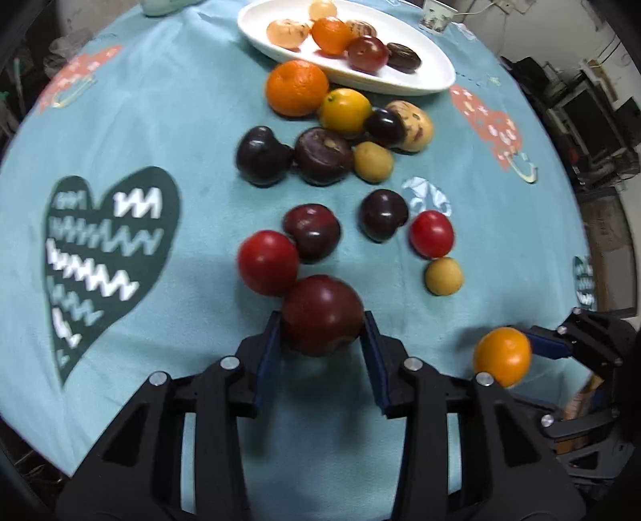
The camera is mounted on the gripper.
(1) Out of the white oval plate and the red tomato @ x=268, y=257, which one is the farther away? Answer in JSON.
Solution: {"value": "white oval plate"}
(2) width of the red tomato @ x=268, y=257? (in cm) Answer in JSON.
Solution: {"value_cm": 3}
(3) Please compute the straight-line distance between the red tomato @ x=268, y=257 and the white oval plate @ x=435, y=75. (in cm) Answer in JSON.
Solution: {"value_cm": 29}
